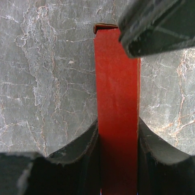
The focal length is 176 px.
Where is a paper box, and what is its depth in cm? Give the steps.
Position in the image: (117, 93)
Edges: (97, 110), (138, 108)
Size in pixels = √((138 − 97)² + (110 − 108)²) = 41 px
Real size ≈ 2.3 cm
Depth = focal length × real size / size in pixels = 176 × 2.3 / 41 = 9.9 cm
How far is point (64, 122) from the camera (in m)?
0.188
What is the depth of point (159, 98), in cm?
18.1
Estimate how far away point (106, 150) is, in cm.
10.3
